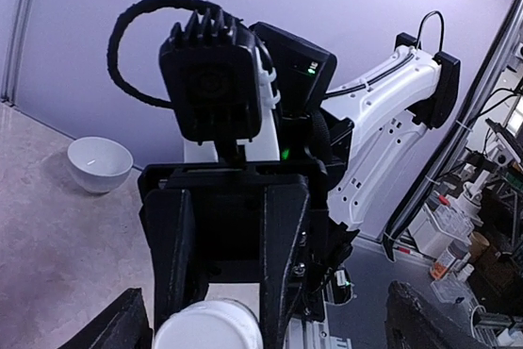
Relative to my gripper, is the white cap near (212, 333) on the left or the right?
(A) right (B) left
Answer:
(B) left
